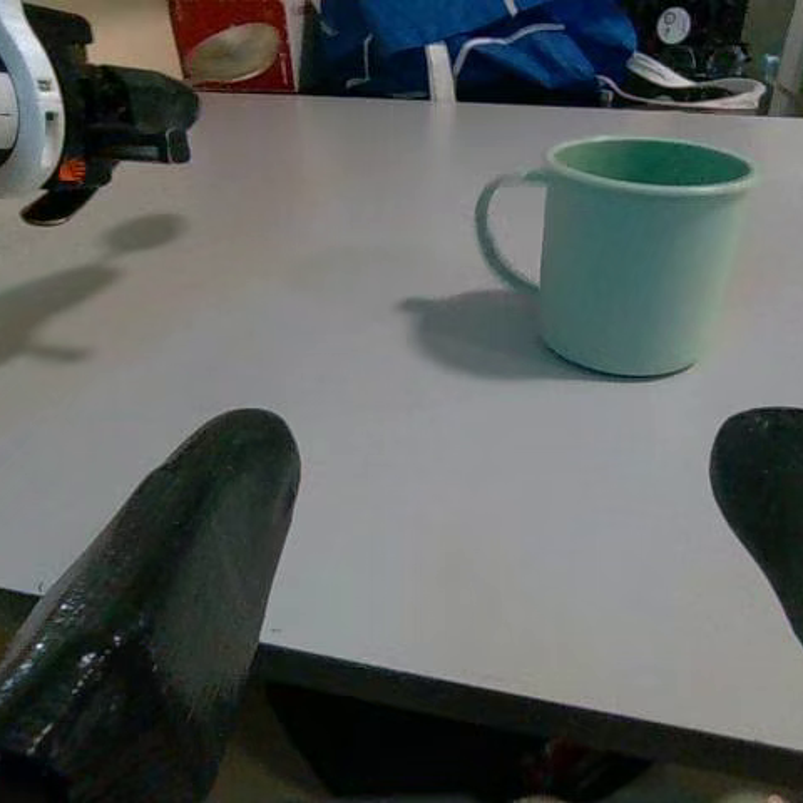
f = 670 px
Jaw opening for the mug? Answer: 7.7cm
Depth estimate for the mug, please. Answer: 24.6cm
